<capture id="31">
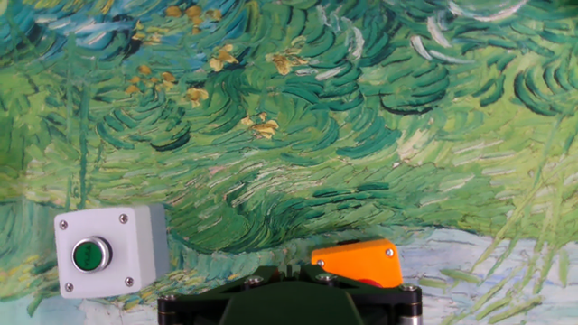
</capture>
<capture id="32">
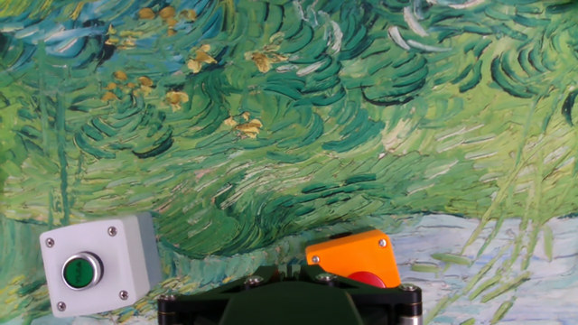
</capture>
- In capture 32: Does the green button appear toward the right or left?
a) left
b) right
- a
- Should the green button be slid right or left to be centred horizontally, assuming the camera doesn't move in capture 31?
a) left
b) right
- b
